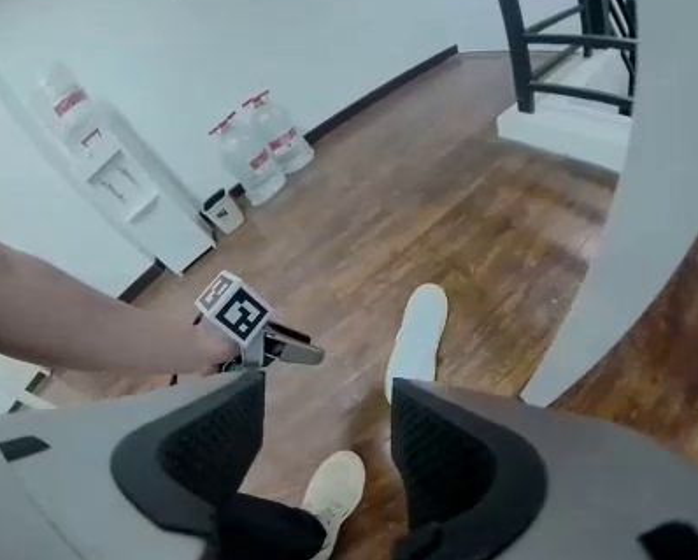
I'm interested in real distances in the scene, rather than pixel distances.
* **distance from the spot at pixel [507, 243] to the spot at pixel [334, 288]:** 56.6 centimetres.
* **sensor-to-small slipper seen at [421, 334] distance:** 64.6 centimetres.
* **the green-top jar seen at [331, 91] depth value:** Not visible.
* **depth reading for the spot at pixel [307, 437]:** 63.4 centimetres.
